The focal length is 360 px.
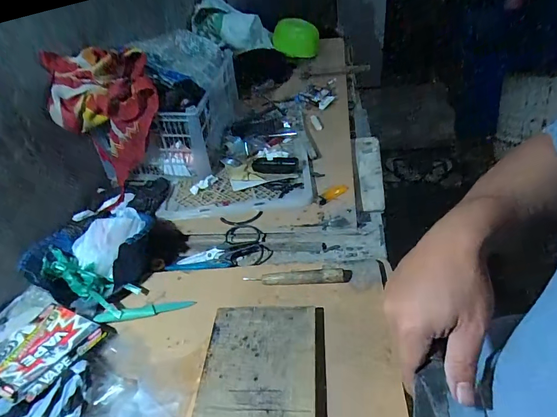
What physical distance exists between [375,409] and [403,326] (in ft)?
0.752

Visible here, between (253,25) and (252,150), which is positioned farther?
(253,25)

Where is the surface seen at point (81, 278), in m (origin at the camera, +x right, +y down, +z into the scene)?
(-0.364, 0.130, 0.664)

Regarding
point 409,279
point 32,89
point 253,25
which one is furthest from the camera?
point 253,25

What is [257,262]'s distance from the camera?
748 mm

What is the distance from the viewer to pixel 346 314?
577 millimetres

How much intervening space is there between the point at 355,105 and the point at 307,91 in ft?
0.534

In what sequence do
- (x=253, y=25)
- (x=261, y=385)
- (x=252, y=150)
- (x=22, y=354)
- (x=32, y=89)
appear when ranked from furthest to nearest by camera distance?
1. (x=253, y=25)
2. (x=252, y=150)
3. (x=32, y=89)
4. (x=22, y=354)
5. (x=261, y=385)

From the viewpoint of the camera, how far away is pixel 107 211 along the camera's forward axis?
31.90 inches

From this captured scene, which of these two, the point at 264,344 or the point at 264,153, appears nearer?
the point at 264,344

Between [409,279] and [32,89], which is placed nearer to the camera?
[409,279]

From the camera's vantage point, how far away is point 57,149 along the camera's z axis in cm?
82.1

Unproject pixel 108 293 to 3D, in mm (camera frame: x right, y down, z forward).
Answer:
(-319, 160, 674)

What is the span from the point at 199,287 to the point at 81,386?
0.233 m

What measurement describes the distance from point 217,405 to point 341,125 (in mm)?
820

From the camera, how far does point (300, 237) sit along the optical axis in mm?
729

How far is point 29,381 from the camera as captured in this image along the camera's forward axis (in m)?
0.517

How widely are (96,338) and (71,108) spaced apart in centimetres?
44.2

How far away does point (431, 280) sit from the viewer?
29.3cm

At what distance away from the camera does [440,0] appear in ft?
1.800

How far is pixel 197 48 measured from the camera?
3.126 ft

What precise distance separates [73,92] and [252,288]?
52.9 centimetres

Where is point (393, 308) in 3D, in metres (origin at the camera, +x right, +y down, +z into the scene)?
(0.099, 0.087, 0.310)
